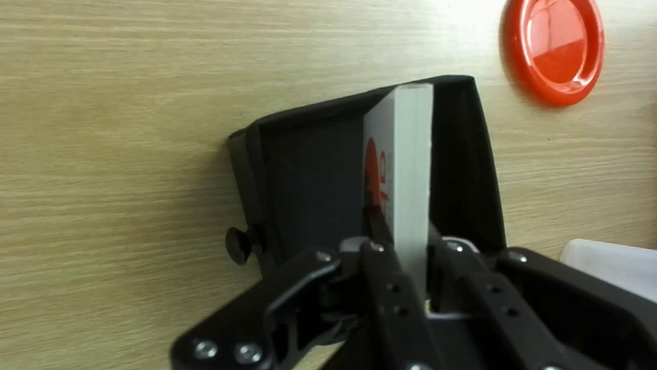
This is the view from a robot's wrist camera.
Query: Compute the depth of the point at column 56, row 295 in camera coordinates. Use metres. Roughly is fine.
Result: 0.22 m
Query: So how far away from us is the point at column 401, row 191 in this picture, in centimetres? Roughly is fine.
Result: 13 cm
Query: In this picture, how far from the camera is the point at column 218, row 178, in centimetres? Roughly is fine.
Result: 25 cm
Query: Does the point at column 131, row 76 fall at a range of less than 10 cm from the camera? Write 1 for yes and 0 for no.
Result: 0
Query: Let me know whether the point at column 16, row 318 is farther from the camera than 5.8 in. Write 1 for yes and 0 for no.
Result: 1
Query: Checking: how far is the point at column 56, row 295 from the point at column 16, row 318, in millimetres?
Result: 22 mm
